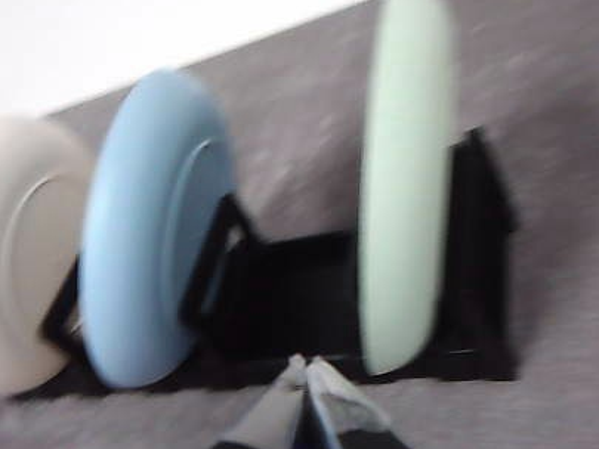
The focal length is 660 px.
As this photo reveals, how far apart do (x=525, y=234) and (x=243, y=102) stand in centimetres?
37.1

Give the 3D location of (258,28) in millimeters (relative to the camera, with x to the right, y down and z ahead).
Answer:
(-48, -227, 784)

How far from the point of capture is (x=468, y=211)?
33.3 cm

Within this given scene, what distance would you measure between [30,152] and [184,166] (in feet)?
0.473

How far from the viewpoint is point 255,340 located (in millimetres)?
445

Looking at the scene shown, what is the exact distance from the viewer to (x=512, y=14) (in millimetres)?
572

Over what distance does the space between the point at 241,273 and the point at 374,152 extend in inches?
9.38

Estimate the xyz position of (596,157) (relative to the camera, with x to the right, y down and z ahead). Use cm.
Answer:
(18.8, -4.2, 42.2)

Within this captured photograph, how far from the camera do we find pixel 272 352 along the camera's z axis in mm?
434

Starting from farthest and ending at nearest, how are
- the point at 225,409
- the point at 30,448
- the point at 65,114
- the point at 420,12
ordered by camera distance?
the point at 65,114 > the point at 30,448 > the point at 225,409 > the point at 420,12

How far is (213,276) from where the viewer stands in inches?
17.20

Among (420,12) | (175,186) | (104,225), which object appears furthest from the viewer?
(175,186)

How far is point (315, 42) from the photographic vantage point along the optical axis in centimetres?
71.0

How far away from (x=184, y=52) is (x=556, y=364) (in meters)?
0.625

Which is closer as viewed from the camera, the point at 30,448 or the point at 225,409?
the point at 225,409

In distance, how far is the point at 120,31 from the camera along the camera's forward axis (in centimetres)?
82.2

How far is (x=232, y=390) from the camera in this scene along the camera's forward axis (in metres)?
0.434

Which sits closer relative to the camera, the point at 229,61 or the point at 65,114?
the point at 229,61

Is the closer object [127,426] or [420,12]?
[420,12]

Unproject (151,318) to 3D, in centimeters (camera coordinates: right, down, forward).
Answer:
(-7.9, 5.0, 35.6)

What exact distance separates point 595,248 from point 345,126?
26.0 cm

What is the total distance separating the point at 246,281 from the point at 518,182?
196mm

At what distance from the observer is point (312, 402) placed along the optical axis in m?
0.110
